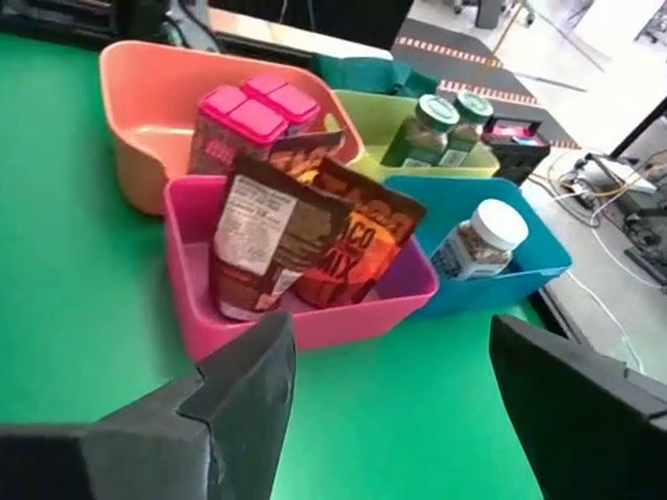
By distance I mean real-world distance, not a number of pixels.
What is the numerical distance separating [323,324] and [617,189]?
311.0cm

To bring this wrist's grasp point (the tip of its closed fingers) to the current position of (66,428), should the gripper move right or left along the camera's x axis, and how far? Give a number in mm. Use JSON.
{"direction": "left", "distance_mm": 38}

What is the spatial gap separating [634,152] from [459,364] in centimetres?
378.7

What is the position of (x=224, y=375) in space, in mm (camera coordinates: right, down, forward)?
(-17, 20, 73)

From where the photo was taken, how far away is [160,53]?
396 millimetres

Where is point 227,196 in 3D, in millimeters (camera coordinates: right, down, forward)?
(-66, -34, 288)

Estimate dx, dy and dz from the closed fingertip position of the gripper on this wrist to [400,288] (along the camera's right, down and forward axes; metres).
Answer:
(0.040, 0.013, 0.265)

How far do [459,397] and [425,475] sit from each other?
0.07 meters

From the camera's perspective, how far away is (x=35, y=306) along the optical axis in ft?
0.97

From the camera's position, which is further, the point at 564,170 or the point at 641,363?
the point at 564,170

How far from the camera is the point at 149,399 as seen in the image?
0.07m

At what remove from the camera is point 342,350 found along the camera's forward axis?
0.35 metres

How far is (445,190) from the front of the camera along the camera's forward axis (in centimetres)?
46.3

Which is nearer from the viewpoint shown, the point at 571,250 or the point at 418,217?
the point at 418,217

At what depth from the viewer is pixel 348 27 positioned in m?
2.20

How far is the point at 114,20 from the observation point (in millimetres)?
501

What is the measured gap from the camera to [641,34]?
456.1 centimetres

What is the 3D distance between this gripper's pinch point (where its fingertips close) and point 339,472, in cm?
22.3

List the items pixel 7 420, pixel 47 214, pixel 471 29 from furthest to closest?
pixel 471 29
pixel 47 214
pixel 7 420

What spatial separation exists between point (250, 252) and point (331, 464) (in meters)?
0.15

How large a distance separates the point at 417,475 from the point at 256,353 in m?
0.28

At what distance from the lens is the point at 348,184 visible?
30.2 cm

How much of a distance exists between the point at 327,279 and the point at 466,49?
13.288ft

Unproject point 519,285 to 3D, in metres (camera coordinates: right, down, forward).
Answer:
(0.177, 0.034, 0.420)

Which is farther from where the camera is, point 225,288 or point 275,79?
point 275,79

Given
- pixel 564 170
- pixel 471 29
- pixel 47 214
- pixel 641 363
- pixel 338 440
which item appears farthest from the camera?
pixel 471 29

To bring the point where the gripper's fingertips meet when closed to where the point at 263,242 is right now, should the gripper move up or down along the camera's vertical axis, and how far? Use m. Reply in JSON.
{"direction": "up", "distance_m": 0.024}
